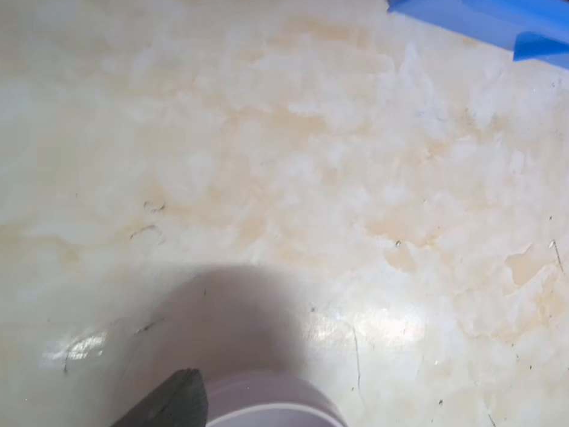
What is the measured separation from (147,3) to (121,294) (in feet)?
0.440

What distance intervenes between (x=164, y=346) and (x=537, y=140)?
277 mm

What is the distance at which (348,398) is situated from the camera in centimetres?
28.0

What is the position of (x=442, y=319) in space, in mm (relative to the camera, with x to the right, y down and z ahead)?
(115, 72, 284)

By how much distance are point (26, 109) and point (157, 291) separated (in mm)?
98

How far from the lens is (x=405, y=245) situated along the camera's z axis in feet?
0.867

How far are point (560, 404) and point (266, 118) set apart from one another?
34.5 centimetres

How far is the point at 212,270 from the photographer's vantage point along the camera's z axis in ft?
0.795

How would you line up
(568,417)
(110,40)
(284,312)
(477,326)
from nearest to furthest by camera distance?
(110,40)
(284,312)
(477,326)
(568,417)

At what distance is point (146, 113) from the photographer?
21.9 centimetres

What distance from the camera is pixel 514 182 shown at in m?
0.273

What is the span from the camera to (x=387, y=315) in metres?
0.273

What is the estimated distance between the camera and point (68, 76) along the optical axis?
8.25 inches

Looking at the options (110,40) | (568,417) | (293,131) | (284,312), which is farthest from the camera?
(568,417)

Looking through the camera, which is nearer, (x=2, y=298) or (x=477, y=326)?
(x=2, y=298)

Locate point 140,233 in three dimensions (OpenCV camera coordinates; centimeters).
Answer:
(-6.8, 0.8, 23.1)

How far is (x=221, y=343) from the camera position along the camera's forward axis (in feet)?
0.830

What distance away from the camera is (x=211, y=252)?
24.0cm

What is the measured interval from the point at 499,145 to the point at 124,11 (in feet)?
0.780

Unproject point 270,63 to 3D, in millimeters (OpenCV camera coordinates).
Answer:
(-6, -77, 224)

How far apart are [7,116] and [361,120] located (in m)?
0.166

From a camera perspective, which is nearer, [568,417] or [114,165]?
[114,165]

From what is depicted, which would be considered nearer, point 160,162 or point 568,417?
point 160,162
